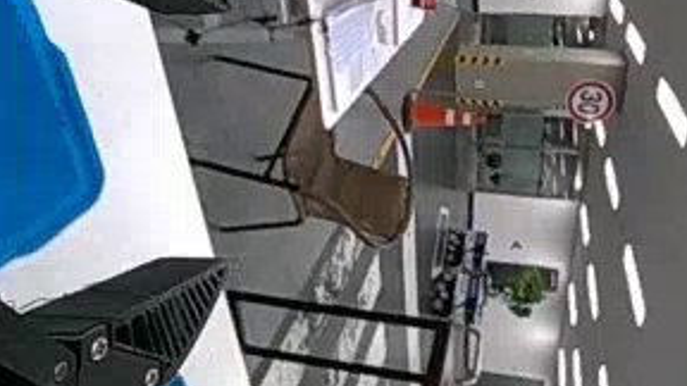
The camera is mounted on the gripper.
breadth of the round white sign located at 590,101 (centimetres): 43.8
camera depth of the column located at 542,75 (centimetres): 815.2
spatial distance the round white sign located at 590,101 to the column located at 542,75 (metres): 3.341
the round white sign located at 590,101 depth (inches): 192.7
